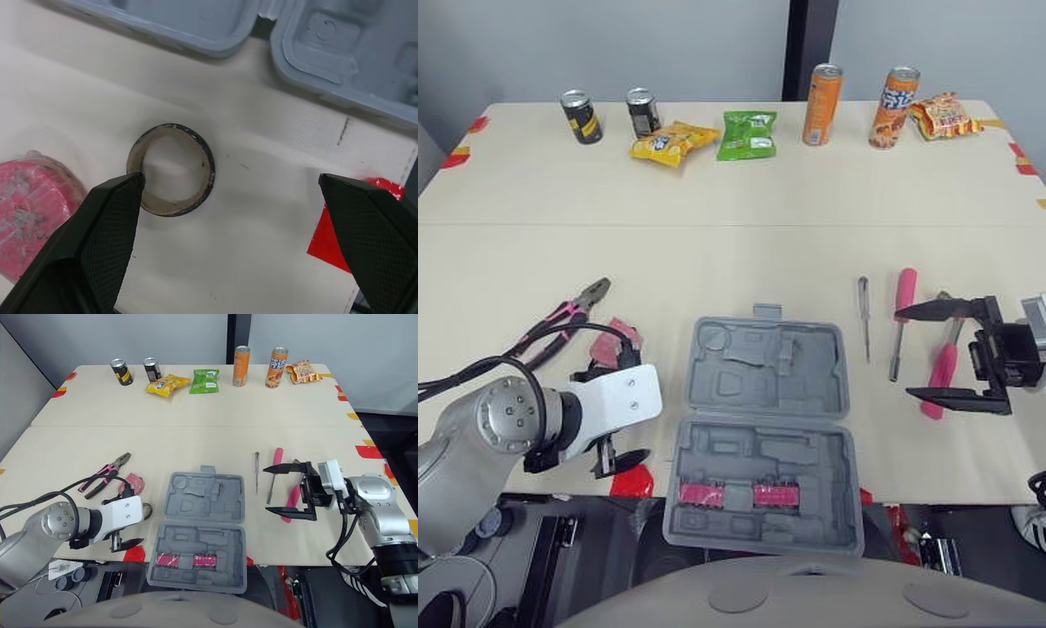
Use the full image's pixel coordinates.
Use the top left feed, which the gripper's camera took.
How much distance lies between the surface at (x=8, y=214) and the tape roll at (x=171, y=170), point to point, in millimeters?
My estimate is 79 mm.
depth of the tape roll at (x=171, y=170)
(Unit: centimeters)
Around 11.7 cm.
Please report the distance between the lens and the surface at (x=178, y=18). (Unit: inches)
It's 4.2 in away.
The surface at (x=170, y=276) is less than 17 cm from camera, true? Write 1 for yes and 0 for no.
1
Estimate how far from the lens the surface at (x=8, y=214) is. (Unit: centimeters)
It's about 11.7 cm away.
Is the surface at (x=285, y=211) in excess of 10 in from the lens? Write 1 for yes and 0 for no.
0
